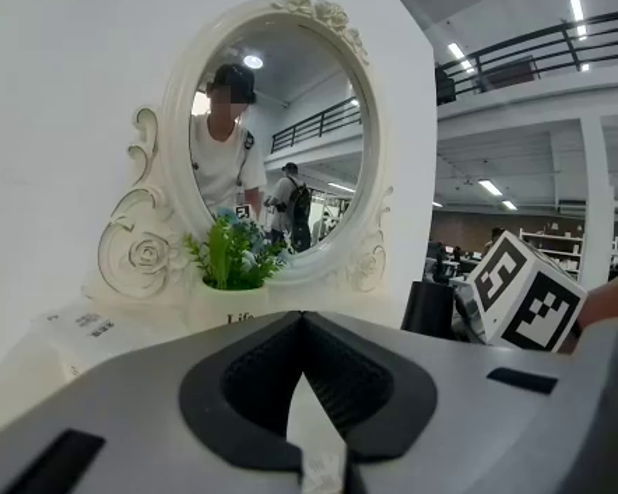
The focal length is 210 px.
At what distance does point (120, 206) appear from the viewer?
0.847 ft

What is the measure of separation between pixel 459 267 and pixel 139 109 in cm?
590.4

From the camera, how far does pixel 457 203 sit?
514.6 cm

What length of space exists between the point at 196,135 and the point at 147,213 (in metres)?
0.153

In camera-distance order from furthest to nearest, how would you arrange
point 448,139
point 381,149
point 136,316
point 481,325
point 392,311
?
point 448,139, point 392,311, point 381,149, point 136,316, point 481,325

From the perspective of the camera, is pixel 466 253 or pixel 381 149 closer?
pixel 381 149

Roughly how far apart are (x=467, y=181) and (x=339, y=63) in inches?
193.73

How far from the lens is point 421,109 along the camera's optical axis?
25.62 inches

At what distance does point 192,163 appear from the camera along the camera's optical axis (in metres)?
0.303

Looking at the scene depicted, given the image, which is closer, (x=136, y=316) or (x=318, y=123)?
(x=136, y=316)

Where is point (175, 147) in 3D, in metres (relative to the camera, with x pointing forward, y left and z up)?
(0.277, 0.215, 0.151)

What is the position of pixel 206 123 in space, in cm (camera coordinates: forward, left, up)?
(30.1, 18.0, 20.7)

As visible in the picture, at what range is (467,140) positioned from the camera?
2305 millimetres

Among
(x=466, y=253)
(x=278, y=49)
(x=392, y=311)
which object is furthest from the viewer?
(x=466, y=253)

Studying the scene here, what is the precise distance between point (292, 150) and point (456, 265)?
562.5 centimetres

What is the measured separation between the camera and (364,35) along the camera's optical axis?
0.414 meters

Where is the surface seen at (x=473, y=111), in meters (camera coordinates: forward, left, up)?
(1.917, -2.123, 1.619)

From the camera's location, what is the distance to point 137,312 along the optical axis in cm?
28.8

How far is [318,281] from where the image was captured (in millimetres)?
497

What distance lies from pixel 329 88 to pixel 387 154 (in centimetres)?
24.6

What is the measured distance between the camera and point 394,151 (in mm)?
564
